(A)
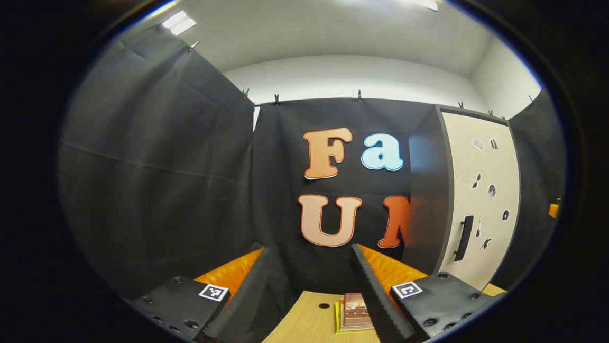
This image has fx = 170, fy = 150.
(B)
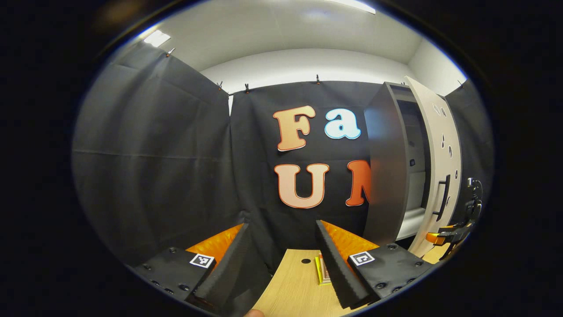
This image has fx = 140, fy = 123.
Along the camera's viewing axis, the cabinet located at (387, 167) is 0.433 m out.
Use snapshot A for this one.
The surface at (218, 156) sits 0.730 m from the camera.
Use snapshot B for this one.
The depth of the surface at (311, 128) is 0.880 m.
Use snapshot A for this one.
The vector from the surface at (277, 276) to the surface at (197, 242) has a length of 0.597 m.
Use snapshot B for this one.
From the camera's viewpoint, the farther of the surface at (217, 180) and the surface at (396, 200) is the surface at (217, 180).
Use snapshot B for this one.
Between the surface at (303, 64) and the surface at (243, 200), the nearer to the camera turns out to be the surface at (243, 200).
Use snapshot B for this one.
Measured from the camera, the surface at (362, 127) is 0.776 m away.
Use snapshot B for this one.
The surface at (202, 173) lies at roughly 0.640 m from the camera.
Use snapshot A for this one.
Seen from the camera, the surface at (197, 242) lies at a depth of 0.522 m.
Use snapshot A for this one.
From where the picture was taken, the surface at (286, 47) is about 1.736 m away.
